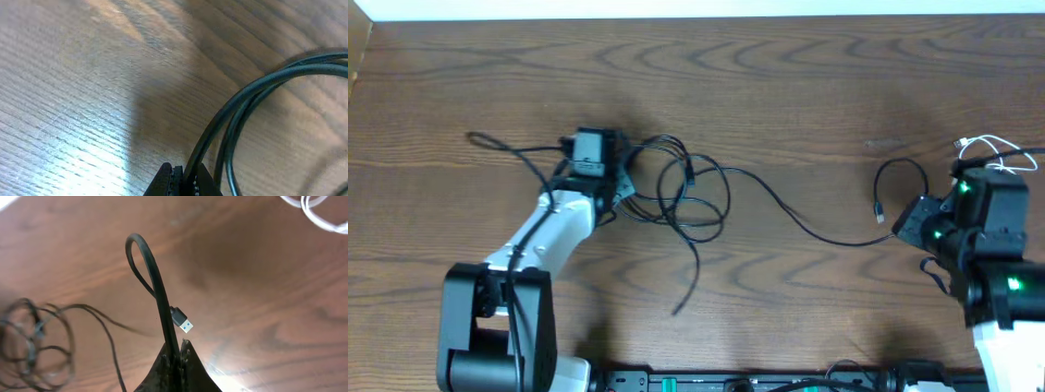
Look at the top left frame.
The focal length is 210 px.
Give the depth of the surface at (318, 9) relative to the camera. Use mm. Its depth is about 139mm.
Please give distance of the surface at (23, 109) from the surface at (69, 132). Use mm. Just about 28mm.
Depth reading at the surface at (208, 54) in mm? About 132mm from the camera.
camera to the surface at (303, 145) distance pls
Use mm. It's about 136mm away.
Guess how far the surface at (23, 109) is from the lens. Use mm. Around 123mm.
Please tell me the depth of the surface at (336, 165) as seen from the camera. Use mm. It's 138mm away.
What depth would a depth sensor at the camera report for the surface at (7, 101) in mm? Roughly 122mm from the viewpoint.
